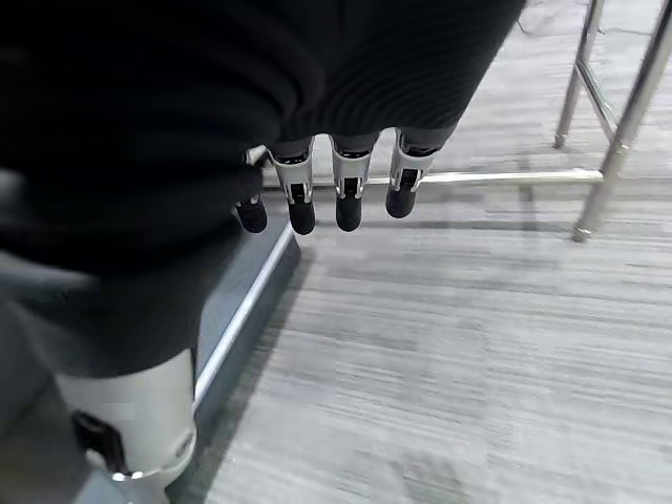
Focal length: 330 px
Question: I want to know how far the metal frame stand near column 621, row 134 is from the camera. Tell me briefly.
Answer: 56.2 centimeters.

